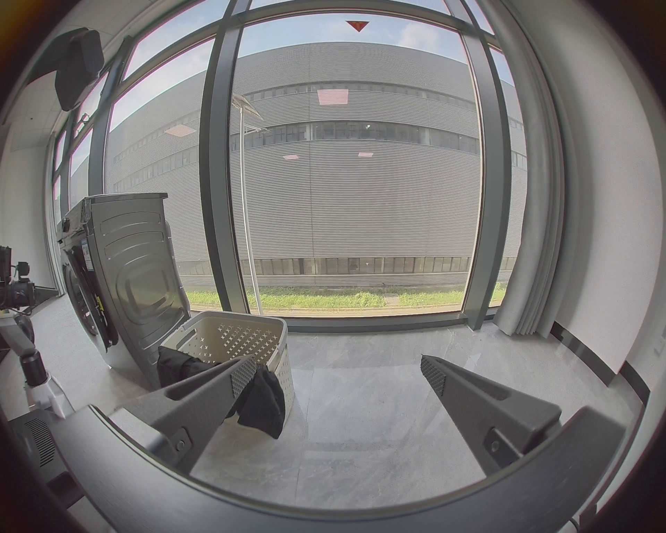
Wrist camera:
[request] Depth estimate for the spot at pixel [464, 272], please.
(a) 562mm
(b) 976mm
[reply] b
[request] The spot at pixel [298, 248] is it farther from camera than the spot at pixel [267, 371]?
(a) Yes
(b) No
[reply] a
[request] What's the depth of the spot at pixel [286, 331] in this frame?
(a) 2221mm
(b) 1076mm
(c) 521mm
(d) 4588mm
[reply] c
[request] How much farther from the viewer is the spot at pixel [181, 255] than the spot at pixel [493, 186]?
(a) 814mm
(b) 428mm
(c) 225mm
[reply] c
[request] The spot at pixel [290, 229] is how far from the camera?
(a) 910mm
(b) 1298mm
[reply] a
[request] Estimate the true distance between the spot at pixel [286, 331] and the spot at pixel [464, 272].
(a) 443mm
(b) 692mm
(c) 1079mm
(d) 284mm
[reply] c
